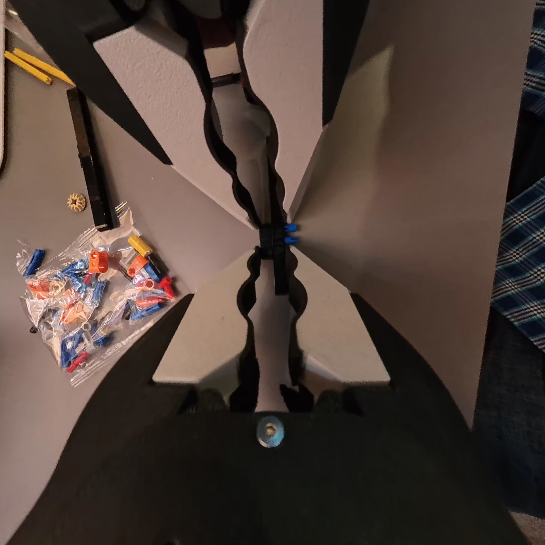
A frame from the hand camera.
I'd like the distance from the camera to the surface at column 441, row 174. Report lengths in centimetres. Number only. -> 14.2
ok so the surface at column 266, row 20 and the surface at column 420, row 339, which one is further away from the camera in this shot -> surface at column 420, row 339
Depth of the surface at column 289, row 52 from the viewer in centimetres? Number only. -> 7.1
